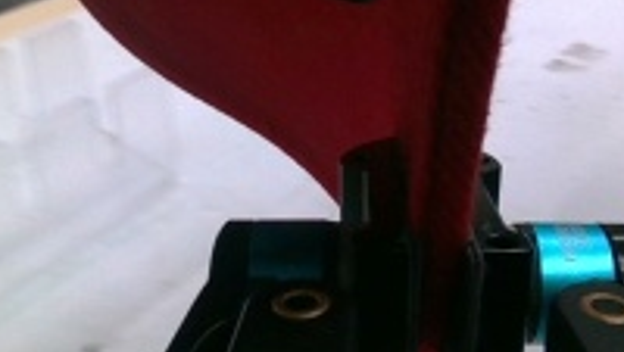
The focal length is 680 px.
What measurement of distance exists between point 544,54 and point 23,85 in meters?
0.321

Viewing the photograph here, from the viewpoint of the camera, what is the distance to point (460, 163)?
82mm

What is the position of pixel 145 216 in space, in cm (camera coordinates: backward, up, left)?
(-32.5, -1.9, 7.8)

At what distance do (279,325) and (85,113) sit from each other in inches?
9.26

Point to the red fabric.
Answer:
(313, 57)

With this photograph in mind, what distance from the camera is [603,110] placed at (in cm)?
40.1

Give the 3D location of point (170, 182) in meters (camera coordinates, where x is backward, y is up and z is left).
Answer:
(-0.343, -0.003, 0.070)

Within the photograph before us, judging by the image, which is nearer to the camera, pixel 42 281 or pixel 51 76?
pixel 42 281

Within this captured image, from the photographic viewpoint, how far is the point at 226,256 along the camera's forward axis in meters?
0.087

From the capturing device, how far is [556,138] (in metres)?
0.378

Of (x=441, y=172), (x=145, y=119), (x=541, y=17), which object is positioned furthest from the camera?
(x=541, y=17)

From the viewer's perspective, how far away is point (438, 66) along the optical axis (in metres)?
0.077

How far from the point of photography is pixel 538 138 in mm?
378

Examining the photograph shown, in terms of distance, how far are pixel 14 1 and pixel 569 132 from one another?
1239mm

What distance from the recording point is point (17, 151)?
267 mm

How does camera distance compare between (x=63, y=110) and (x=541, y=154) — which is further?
(x=541, y=154)

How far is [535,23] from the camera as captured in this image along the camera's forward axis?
0.484 metres

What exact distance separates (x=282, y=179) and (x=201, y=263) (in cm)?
6.7
